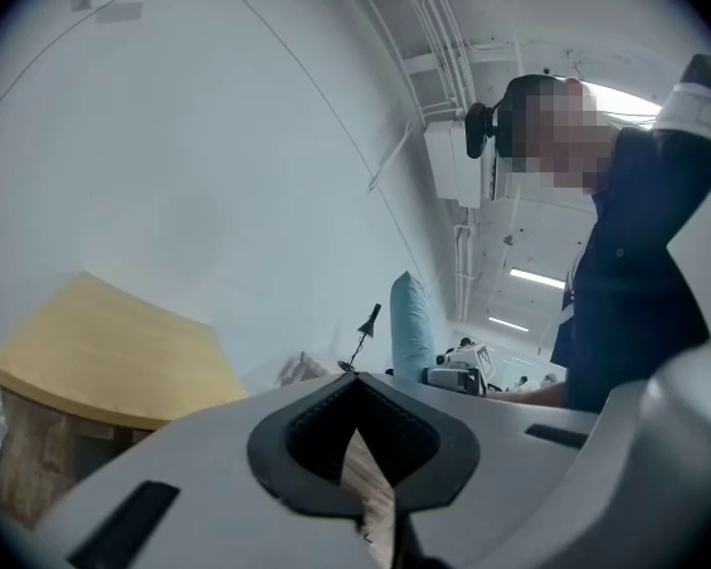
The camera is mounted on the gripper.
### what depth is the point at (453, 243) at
11 feet

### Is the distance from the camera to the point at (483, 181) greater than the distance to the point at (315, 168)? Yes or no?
yes

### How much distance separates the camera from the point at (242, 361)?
3 feet

